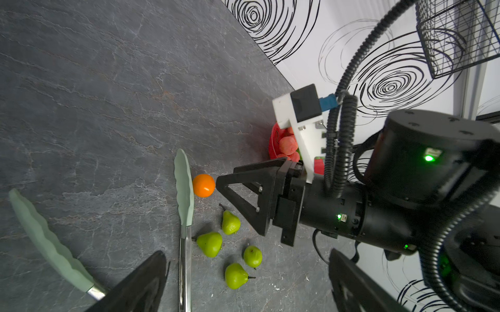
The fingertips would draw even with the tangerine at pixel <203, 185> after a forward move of 5.5 inches.
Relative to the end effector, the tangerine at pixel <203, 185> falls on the left.
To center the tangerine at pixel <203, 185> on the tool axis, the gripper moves 2.4 inches left and 2.2 inches down.
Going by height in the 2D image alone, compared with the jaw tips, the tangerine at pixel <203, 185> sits higher.
